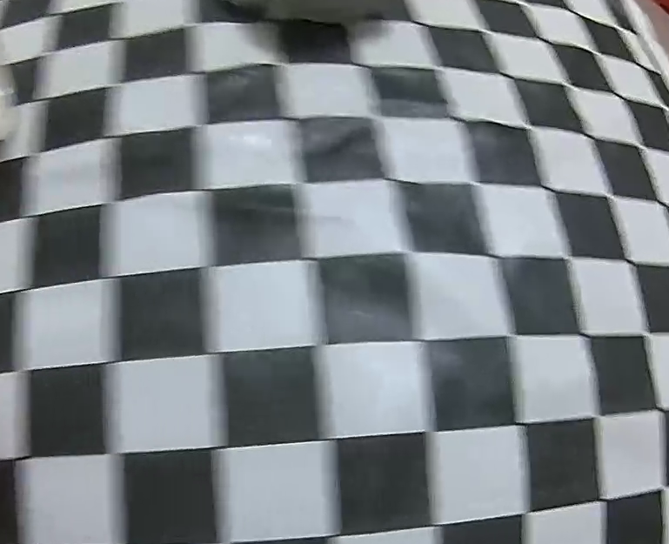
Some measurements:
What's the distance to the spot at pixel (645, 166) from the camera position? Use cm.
I'd say 29.5 cm.
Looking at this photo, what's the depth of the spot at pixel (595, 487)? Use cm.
Around 21.9 cm.
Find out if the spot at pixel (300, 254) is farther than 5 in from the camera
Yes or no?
yes
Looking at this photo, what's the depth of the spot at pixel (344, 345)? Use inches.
Maybe 8.9 in.
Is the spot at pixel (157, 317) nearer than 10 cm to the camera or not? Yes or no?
no
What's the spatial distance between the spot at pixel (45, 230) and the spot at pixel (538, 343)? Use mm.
Close to 236 mm.
